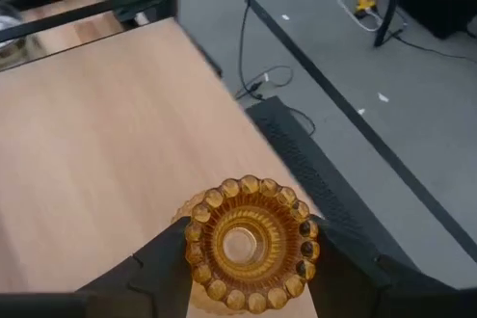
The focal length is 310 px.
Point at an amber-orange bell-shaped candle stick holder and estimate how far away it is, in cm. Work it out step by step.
Position in the image: (251, 231)
Edge pixels: (236, 179), (264, 310)
Apparent size = √((264 - 236)² + (310 - 179)²) = 134 px
Actual size ≈ 3.8 cm
Depth = focal length · actual size / apparent size = 310 · 3.8 / 134 = 8.8 cm
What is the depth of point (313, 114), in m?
1.526
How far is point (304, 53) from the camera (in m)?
1.694
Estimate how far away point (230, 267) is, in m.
0.091
